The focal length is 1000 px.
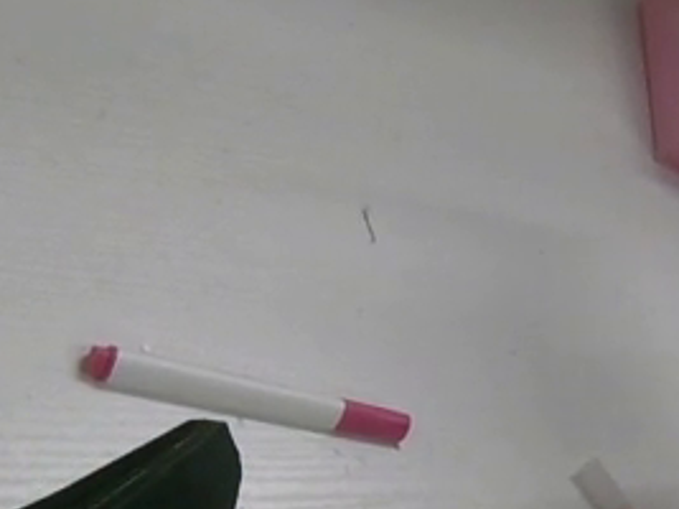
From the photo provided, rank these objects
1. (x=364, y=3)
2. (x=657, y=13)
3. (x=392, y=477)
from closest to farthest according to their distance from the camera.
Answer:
(x=392, y=477) → (x=364, y=3) → (x=657, y=13)

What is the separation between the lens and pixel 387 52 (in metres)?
0.520

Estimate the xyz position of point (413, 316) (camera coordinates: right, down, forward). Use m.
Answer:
(0.032, 0.027, 0.431)

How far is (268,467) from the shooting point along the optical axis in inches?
14.12

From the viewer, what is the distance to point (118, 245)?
0.379 m

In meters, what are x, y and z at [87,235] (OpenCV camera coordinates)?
(-0.087, -0.006, 0.376)

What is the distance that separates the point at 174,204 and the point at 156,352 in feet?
0.217

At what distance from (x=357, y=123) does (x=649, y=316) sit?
185mm

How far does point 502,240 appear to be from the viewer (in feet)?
1.601

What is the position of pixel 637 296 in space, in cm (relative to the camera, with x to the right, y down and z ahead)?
(16.0, 2.2, 51.9)

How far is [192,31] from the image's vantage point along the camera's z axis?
1.499ft

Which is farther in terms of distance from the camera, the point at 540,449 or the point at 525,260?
the point at 525,260

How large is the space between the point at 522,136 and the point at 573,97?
0.070m

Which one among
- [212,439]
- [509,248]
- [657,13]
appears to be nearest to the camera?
[212,439]

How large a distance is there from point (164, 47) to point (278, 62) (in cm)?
5.5

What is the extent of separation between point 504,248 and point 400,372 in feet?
0.348

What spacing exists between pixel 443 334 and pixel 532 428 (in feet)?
0.189

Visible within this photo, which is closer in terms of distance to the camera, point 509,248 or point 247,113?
point 247,113

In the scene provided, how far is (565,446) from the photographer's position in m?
0.434

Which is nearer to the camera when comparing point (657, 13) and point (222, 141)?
point (222, 141)

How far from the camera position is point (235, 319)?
386 millimetres

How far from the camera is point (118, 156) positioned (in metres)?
0.400

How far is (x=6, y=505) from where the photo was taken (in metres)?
0.311
